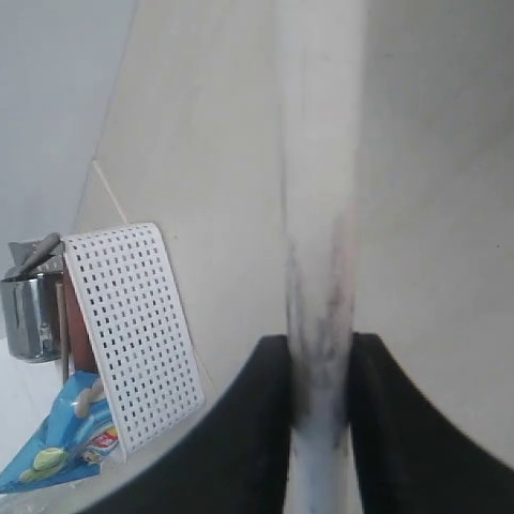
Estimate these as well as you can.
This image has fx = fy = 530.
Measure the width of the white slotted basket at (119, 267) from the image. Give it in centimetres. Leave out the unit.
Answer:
9
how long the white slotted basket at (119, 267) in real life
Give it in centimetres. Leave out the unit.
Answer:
19
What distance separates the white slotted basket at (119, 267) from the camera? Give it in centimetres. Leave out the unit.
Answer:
48
